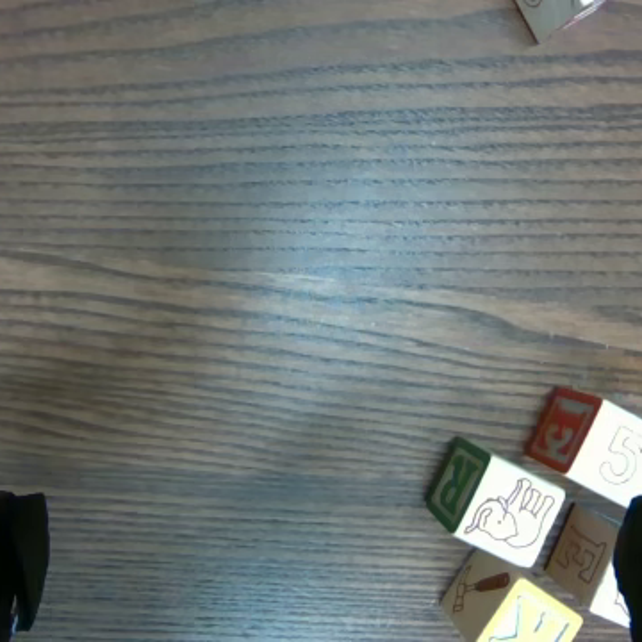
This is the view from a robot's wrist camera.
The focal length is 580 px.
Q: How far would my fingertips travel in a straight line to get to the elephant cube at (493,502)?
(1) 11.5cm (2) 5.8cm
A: 1
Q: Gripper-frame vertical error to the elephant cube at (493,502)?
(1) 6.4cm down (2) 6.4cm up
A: 1
